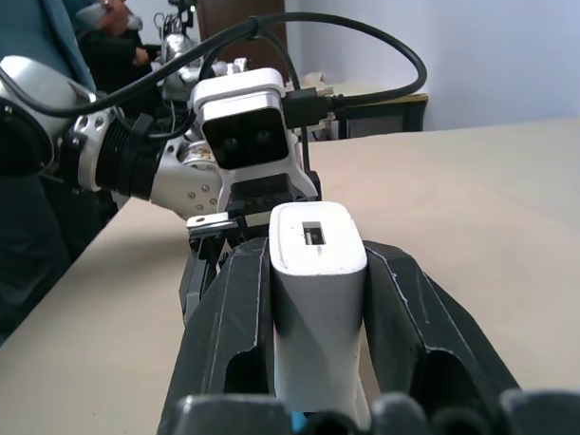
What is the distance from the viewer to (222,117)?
0.17 meters

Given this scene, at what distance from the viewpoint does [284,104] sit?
0.19 m

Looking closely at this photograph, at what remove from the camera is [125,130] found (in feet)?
0.91

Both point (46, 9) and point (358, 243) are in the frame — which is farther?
point (46, 9)

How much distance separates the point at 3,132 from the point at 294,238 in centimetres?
24.3

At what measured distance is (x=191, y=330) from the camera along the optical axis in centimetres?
6.3

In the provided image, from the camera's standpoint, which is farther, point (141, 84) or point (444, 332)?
point (141, 84)

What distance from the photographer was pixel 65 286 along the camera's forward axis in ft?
0.98

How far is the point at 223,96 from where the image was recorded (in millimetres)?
175

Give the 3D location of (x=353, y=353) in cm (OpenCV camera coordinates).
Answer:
(1.5, 3.3, 9.3)

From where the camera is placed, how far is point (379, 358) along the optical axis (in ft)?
0.25

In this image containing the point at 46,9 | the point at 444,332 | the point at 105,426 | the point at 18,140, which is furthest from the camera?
the point at 46,9

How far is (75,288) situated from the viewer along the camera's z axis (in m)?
0.30

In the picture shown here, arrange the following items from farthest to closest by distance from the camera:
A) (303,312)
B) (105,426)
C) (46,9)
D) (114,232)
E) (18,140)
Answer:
(46,9) > (114,232) > (18,140) > (105,426) > (303,312)

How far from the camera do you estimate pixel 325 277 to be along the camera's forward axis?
0.264 ft

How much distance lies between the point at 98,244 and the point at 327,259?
0.34m

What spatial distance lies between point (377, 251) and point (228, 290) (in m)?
0.04

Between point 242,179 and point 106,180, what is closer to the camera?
point 242,179

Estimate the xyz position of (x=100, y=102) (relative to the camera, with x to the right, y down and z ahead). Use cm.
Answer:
(-10.2, -6.2, 20.1)

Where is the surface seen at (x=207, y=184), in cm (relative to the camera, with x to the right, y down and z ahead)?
(-6.4, -2.5, 29.2)

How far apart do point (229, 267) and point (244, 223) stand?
0.11 m

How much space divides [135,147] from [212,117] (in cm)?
13.4

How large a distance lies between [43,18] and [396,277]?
1.08 m
